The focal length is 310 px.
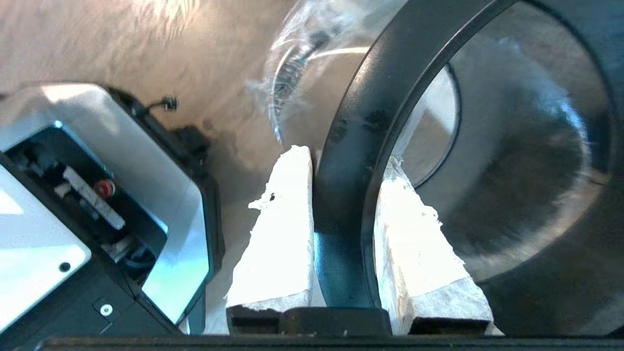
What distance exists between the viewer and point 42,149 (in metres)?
0.52

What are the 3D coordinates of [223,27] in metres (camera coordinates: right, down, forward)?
(-0.206, -0.341, 0.715)

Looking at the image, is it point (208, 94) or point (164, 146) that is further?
point (208, 94)

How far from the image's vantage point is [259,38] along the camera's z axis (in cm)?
71.6

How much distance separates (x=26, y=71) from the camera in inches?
30.03

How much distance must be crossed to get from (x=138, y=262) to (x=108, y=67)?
19.16 inches

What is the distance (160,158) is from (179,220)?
0.345 ft

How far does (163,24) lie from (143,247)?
0.51 meters

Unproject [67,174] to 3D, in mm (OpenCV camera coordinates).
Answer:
(-413, -5, 523)

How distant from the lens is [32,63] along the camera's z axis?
0.76 metres

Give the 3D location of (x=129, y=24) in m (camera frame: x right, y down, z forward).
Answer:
(-0.426, -0.355, 0.724)

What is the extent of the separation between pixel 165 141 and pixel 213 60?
0.28 meters

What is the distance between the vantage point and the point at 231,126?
740 mm

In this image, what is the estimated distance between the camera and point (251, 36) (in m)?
0.72

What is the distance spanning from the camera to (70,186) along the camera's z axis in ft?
1.72

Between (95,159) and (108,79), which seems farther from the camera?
(108,79)

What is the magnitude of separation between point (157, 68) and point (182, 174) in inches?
14.49

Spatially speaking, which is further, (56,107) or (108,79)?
(108,79)

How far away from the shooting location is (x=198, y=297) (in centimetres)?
56.8

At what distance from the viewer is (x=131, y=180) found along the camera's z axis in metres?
0.52

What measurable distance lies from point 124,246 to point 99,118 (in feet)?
0.71
